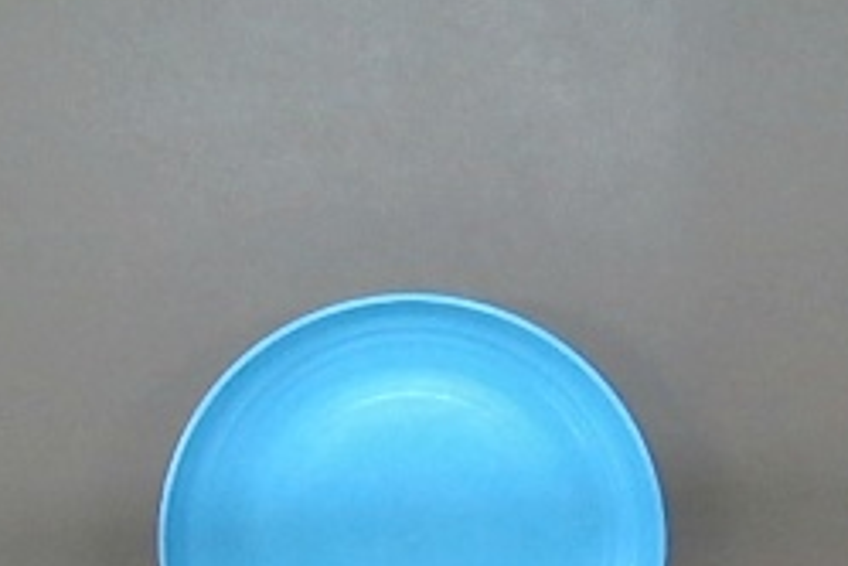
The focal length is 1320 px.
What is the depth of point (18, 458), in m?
0.537
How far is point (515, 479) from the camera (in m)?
0.531
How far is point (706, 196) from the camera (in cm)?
51.9
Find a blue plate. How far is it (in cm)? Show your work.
Pixel: (413, 516)
Opposite edges: (161, 540), (665, 540)
Size in the image = 665 - 161 = 504 px
Actual size ~ 19.7 cm
Depth = focal length * actual size / size in the image = 1320 * 19.7 / 504 = 51.6 cm
